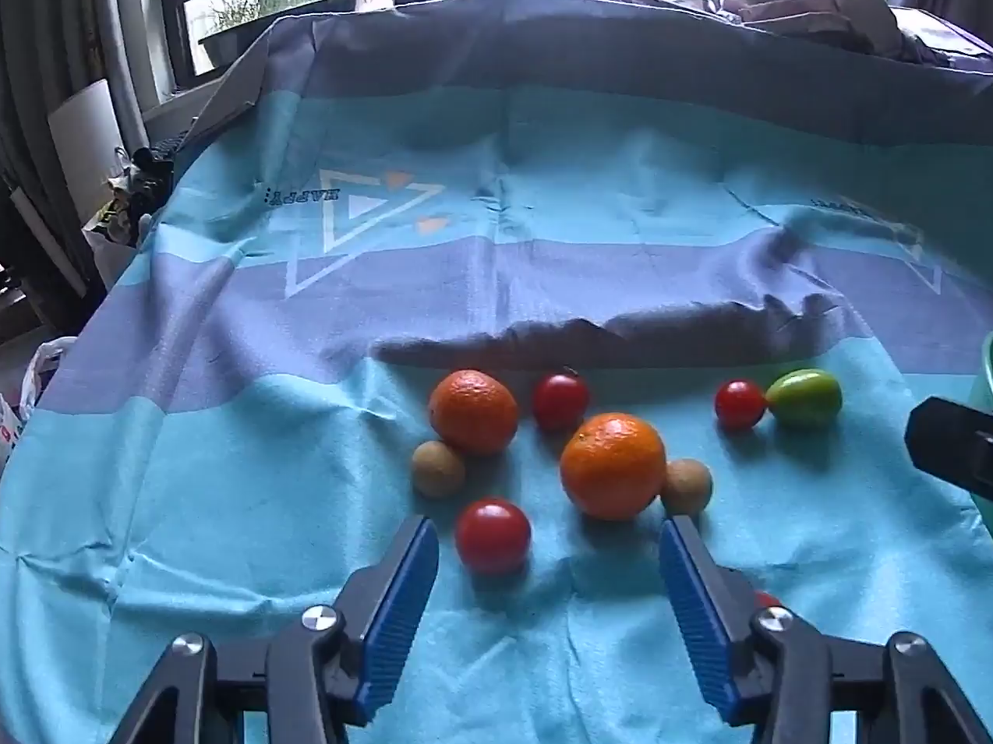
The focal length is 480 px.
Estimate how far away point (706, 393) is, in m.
0.260
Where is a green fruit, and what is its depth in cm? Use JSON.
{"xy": [803, 398], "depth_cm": 23.1}
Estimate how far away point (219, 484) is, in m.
0.206
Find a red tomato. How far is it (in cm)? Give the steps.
Position in the image: (492, 535)
Edge pixels: (493, 498), (493, 576)
Span in pixels = 576 − 498 = 78 px
Real span ≈ 3.1 cm
Depth = focal length × real span / span in pixels = 480 × 3.1 / 78 = 19.1 cm
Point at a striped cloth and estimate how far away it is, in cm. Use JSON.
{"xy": [554, 713], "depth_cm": 14.6}
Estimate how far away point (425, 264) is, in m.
0.337
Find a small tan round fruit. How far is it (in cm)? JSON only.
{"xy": [687, 487], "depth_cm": 19.7}
